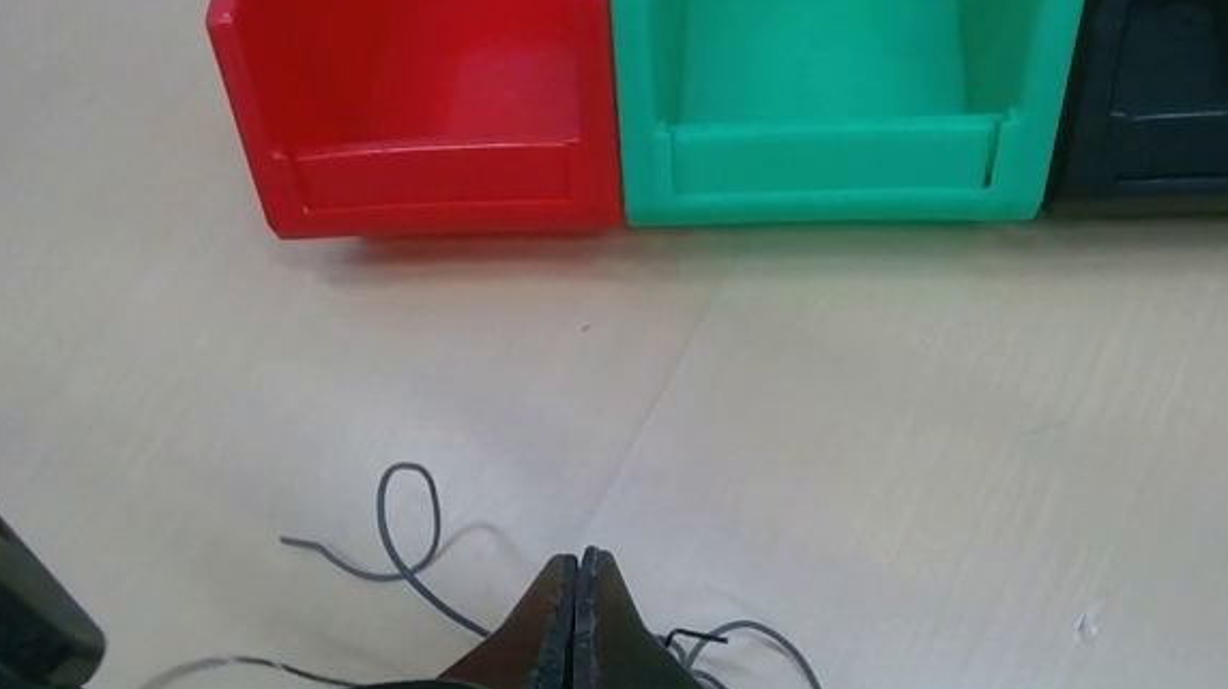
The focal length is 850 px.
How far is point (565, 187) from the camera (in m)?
0.257
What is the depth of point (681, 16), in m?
0.302
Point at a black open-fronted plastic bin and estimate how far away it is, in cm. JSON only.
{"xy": [1211, 76], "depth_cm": 27.3}
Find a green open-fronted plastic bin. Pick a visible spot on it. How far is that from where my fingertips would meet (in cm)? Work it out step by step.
Where the fingertips would meet: pixel (581, 575), depth ≈ 14.9 cm
Green open-fronted plastic bin: pixel (842, 76), depth ≈ 29.5 cm
Ahead = object depth - fingertip depth = 29.5 - 14.9 = 14.6 cm
Right of the fingertips ≈ 8.6 cm
Down from the fingertips ≈ -15.5 cm
Straight-line distance = √(ahead² + right² + down²) = √(14.6² + 8.6² + (-15.5)²) = 23.0 cm
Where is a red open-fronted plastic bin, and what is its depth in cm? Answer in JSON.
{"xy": [413, 95], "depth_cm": 32.1}
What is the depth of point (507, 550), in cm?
26.0
